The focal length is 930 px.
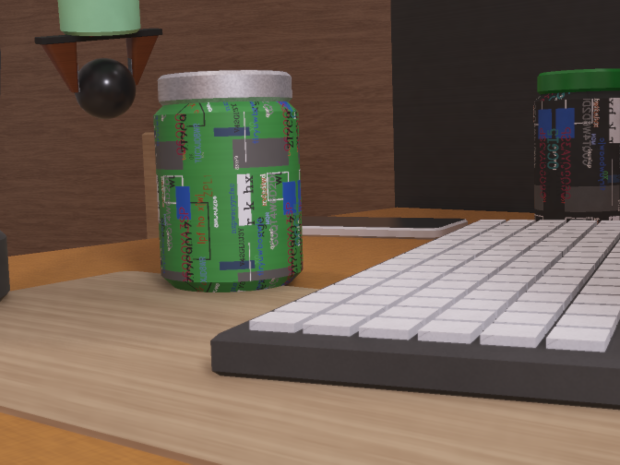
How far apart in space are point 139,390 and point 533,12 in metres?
0.660

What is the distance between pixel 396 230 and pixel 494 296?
348 millimetres

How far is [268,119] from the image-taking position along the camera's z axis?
0.453 m

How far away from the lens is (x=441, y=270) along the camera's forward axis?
0.397m

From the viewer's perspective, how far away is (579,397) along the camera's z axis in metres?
0.254

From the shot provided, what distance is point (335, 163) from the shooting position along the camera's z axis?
2871 millimetres

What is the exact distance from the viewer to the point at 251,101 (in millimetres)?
452

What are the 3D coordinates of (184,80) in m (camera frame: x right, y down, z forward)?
(-0.061, -0.074, 0.450)

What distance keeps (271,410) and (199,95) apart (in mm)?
224

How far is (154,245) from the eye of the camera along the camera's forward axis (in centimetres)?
68.5

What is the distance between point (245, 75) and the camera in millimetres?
448

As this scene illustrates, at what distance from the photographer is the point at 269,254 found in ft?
1.505

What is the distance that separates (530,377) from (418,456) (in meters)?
0.053

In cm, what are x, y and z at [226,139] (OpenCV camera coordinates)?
(-4.0, -4.5, 44.6)

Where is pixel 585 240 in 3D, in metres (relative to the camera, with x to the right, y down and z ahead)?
(0.144, 0.004, 0.485)

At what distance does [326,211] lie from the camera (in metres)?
2.898
